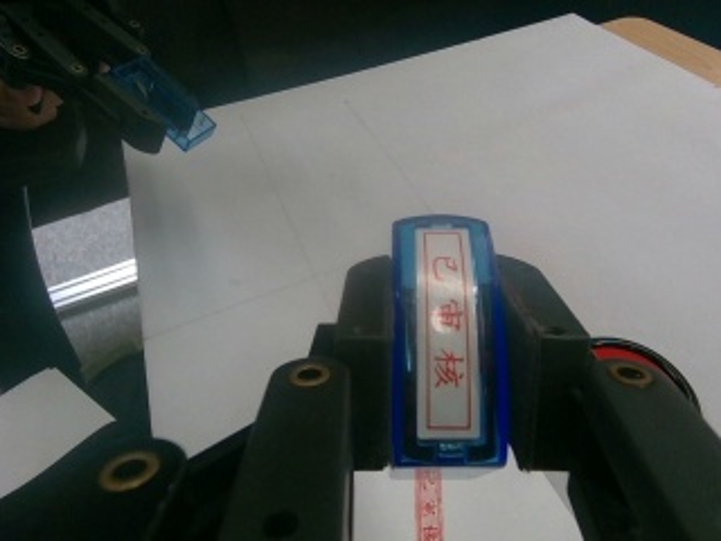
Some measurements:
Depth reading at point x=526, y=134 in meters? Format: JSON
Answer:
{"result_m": 0.389}
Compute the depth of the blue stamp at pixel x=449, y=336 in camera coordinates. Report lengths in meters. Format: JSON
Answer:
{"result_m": 0.080}
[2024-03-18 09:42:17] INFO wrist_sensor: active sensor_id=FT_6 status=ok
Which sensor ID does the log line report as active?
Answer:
The active sensor ID is FT_6.
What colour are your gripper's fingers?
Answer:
Black.
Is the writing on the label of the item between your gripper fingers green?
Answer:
No, the writing on that label is red.
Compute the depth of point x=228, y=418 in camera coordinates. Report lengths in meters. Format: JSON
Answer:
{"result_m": 0.255}
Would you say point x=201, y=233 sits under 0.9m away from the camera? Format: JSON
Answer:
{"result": true}
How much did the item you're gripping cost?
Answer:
Can't tell from the photo.
